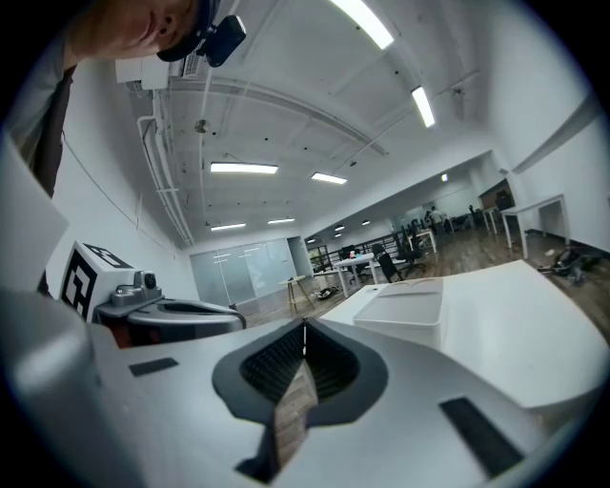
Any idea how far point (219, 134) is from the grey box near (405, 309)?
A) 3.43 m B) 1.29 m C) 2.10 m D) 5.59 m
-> A
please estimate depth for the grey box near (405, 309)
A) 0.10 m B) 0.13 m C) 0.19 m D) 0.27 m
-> D
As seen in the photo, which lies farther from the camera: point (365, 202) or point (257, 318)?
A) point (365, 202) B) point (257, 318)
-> A
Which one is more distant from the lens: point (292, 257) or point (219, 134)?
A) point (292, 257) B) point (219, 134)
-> A
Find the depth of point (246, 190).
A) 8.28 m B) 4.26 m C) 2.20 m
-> B
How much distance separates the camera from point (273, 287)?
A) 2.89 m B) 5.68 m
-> B
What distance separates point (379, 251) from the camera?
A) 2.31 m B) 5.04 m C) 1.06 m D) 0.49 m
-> A
